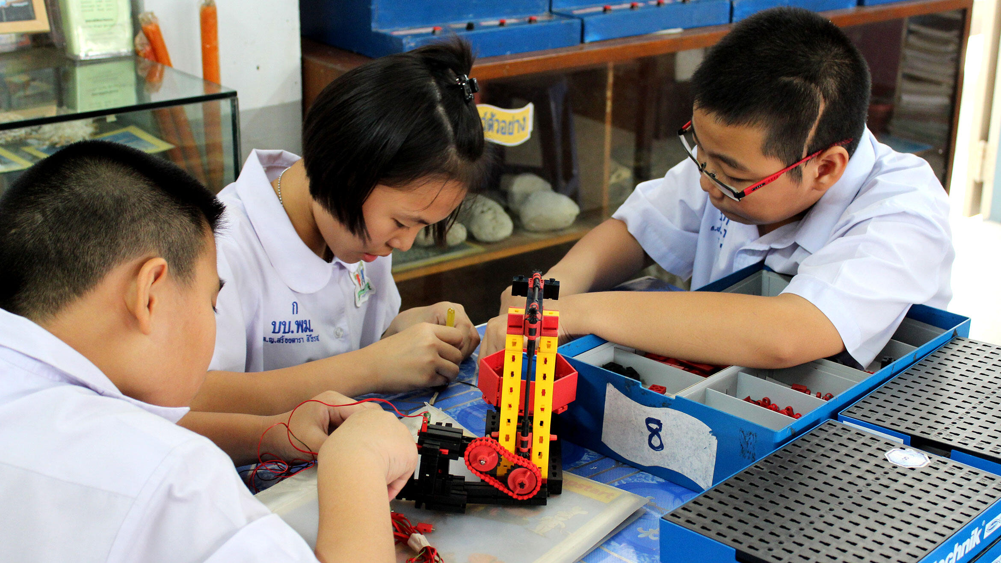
The breadth of the boy wearing glasses is about 1.2 ft.
Measured end to end, the blue plastic storage case seen at <716, 403> is approximately 1.3 ft.
Side to side, the width of the girl with black bob hair is about 1.0 ft.
